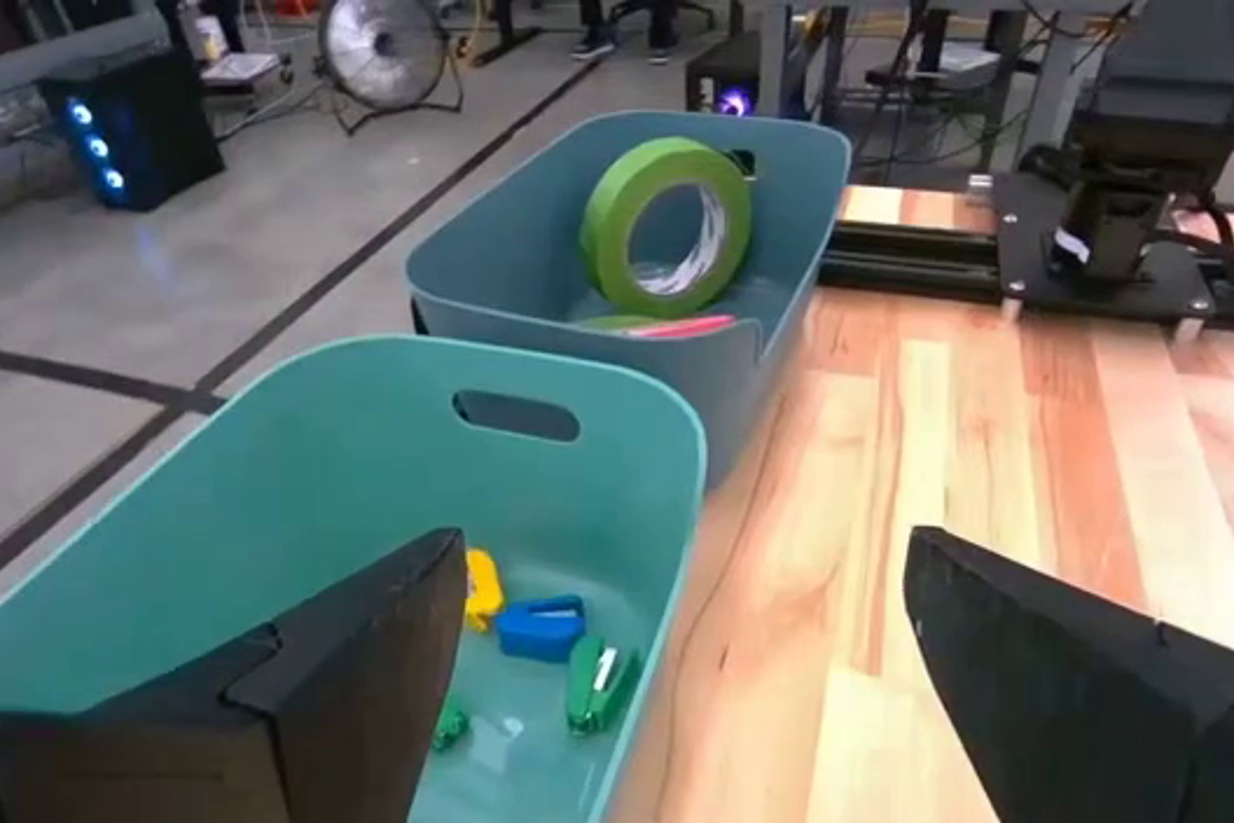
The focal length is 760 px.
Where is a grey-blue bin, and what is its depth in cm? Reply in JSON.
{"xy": [501, 277], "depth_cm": 45.6}
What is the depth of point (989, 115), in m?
2.659
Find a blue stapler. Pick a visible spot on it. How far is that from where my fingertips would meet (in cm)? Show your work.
Where the fingertips would meet: pixel (692, 560), depth: about 11.0 cm
Blue stapler: pixel (541, 623), depth: about 32.6 cm
Forward = object depth - fingertip depth = 32.6 - 11.0 = 21.6 cm
Right of the fingertips: about -4.5 cm
Down from the fingertips: about 6.5 cm
Distance = sqrt(forward^2 + right^2 + down^2) = sqrt(21.6^2 + (-4.5)^2 + 6.5^2) = 23.0 cm
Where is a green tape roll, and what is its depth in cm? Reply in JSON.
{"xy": [667, 164], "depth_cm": 46.6}
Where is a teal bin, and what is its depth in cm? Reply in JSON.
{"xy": [340, 464], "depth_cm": 34.2}
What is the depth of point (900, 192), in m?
0.674
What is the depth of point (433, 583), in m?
0.090
